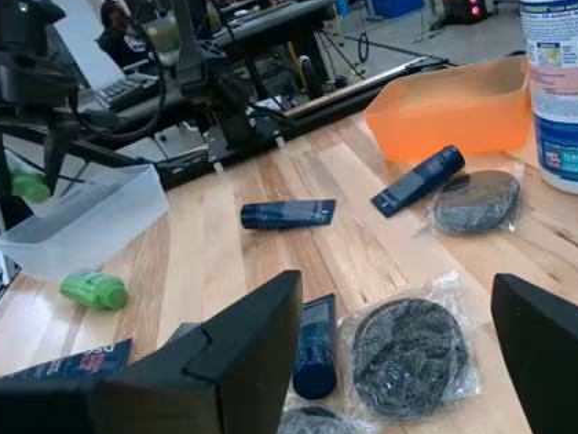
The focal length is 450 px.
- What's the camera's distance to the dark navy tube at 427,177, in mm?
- approximately 461 millimetres
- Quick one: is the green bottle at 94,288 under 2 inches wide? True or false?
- true
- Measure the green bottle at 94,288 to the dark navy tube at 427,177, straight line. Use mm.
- approximately 363 millimetres
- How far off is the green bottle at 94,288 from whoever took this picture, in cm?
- approximately 46.0 centimetres
